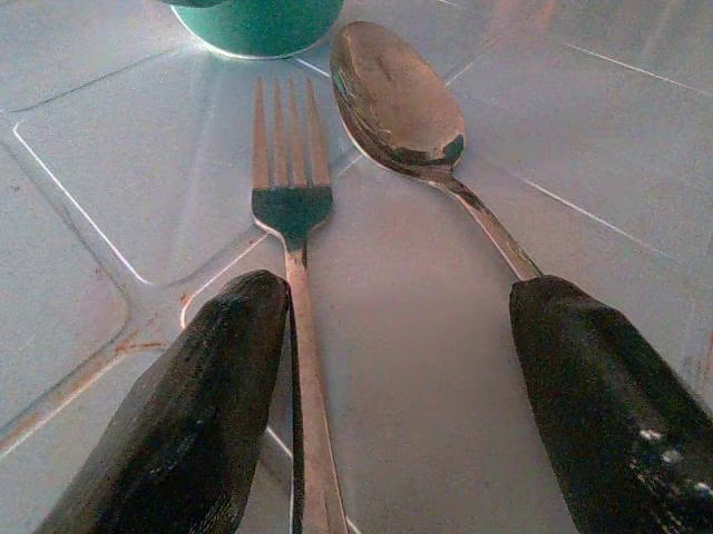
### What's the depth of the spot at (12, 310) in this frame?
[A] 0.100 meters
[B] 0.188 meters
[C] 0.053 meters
[A] 0.100 meters

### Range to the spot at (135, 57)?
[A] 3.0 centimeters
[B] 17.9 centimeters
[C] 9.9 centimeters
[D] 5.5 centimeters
[B] 17.9 centimeters

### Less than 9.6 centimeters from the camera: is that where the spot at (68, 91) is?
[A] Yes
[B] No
[B] No

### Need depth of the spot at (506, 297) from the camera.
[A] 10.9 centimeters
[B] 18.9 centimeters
[A] 10.9 centimeters

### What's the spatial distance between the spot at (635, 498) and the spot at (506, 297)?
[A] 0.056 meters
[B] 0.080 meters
[A] 0.056 meters

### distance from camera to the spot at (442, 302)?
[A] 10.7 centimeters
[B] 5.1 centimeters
[A] 10.7 centimeters

